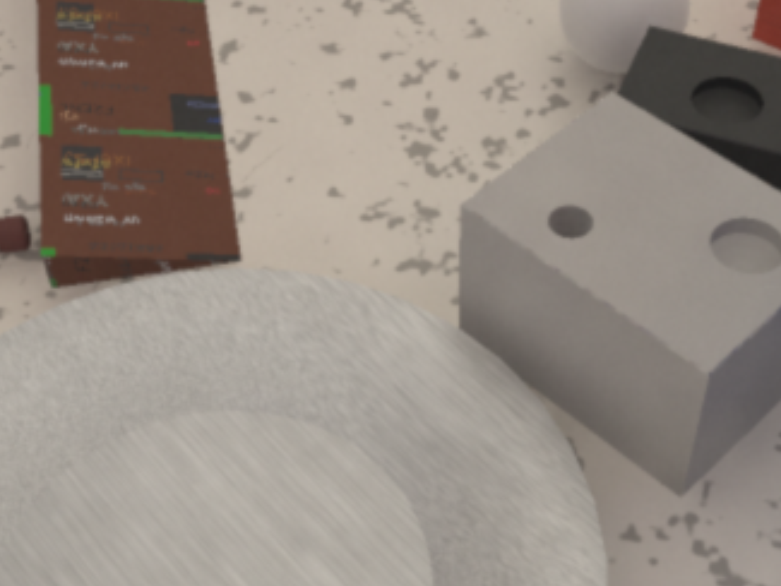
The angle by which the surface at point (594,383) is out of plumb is 0 deg.
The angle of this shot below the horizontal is 49 deg.
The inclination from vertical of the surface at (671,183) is 90 deg.
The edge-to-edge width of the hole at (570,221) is 11 millimetres.
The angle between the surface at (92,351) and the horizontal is 11 deg.
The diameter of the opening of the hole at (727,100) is 19 millimetres.
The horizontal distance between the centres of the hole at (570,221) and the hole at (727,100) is 73 millimetres.
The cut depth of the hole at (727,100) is 4 millimetres.
